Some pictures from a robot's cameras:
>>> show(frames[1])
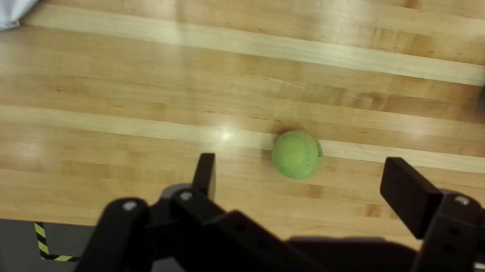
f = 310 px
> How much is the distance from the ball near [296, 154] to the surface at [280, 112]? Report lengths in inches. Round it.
3 inches
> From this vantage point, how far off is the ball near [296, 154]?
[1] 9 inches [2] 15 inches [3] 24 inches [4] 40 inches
2
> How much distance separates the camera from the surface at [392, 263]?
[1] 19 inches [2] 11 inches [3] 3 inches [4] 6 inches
3
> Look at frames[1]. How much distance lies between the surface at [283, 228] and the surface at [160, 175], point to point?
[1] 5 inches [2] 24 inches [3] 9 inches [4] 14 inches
3
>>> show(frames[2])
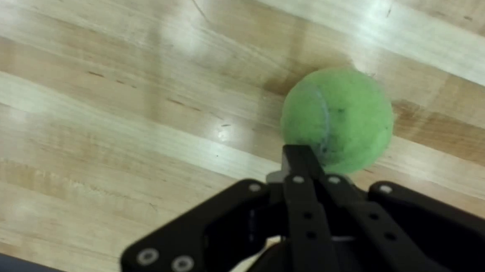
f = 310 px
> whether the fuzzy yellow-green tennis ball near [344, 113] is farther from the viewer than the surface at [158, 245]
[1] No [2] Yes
2
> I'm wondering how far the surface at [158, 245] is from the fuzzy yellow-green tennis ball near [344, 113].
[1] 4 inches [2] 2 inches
1
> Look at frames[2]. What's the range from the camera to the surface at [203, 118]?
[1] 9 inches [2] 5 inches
1
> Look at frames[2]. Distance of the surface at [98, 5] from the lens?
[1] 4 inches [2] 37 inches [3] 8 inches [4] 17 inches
3
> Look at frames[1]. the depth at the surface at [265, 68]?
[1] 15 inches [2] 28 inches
1
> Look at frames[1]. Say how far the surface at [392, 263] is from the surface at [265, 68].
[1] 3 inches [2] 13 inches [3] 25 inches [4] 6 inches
2
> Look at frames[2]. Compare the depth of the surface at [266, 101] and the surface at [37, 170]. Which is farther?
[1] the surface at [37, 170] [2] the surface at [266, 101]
1
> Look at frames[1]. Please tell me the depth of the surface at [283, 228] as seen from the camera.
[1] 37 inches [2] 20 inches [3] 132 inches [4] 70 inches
2
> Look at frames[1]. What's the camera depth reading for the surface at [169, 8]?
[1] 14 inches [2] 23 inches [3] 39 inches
1
